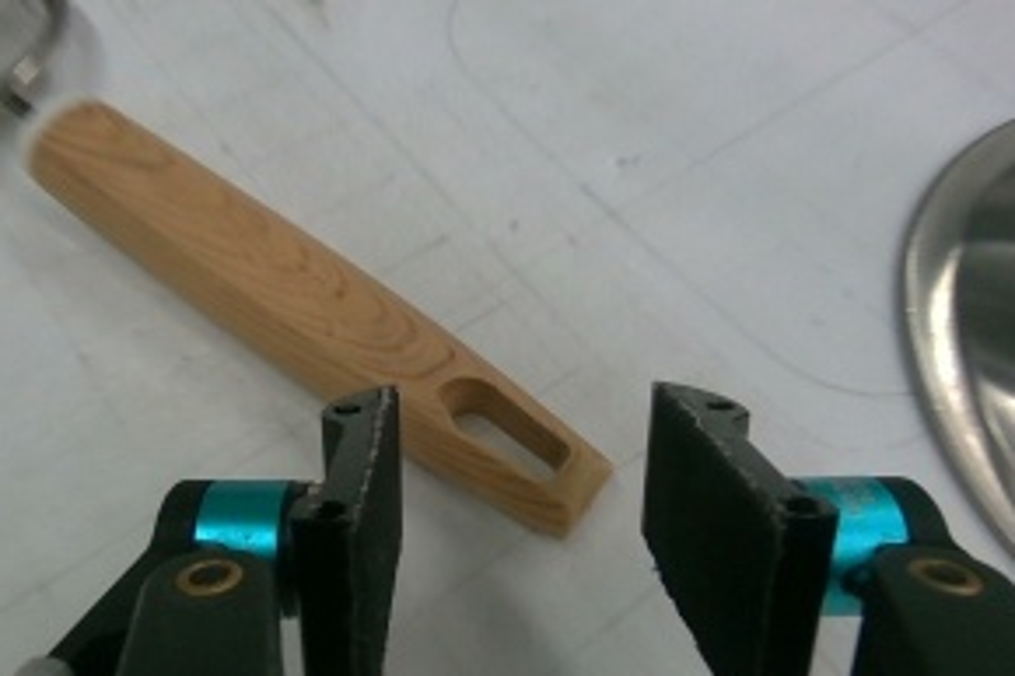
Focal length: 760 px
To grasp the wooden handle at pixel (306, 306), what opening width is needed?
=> 0.022 m, roughly.
